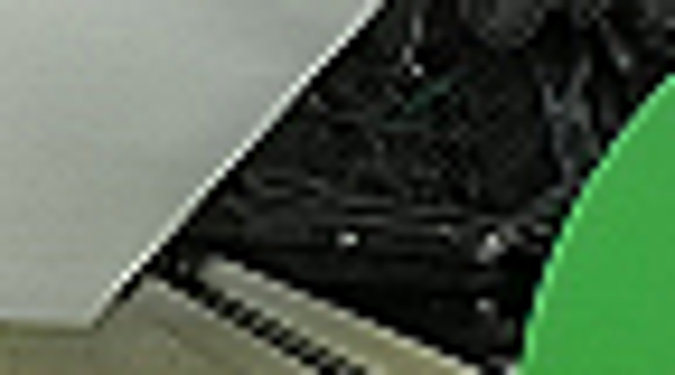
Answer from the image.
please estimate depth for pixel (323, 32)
0.542 m
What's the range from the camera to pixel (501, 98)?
1.128 m
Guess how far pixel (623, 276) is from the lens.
0.094 m
